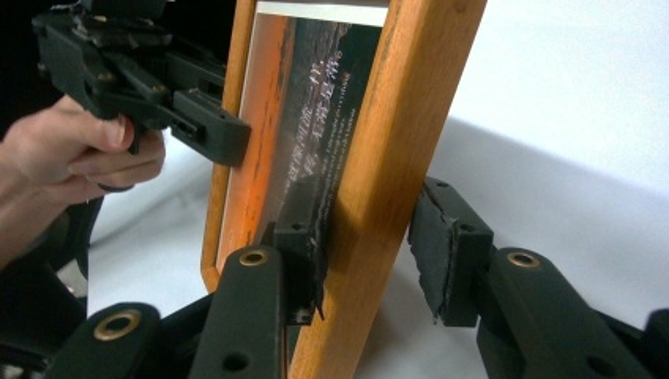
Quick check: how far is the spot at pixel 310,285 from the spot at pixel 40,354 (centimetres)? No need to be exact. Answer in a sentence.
The distance from the spot at pixel 310,285 to the spot at pixel 40,354 is 49 centimeters.
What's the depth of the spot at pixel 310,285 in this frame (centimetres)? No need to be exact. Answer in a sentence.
From the viewpoint of this photo, the spot at pixel 310,285 is 8 centimeters away.
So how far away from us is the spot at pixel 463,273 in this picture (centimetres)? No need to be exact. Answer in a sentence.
Measured from the camera, the spot at pixel 463,273 is 7 centimeters away.
